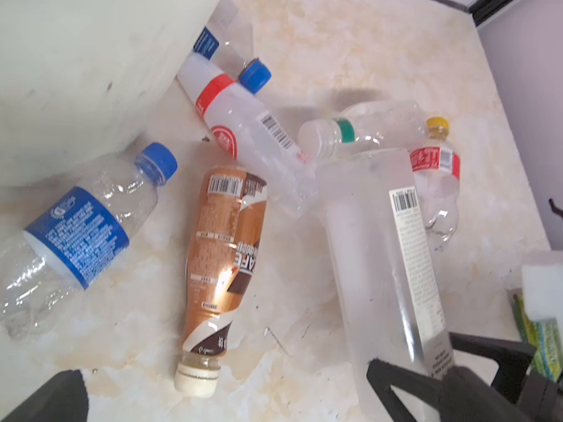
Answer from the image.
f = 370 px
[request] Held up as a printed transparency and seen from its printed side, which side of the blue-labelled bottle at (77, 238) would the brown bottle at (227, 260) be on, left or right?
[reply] right
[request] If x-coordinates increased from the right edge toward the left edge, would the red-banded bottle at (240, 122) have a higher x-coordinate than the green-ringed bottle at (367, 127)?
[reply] yes
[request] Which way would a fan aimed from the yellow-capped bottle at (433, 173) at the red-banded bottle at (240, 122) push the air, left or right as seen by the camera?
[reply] left
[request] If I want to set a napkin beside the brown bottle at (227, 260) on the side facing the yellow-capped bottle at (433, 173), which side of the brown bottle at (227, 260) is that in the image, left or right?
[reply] right
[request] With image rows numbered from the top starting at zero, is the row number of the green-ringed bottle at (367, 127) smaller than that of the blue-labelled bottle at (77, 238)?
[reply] yes
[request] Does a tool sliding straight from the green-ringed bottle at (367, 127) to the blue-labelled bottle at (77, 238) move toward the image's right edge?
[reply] no
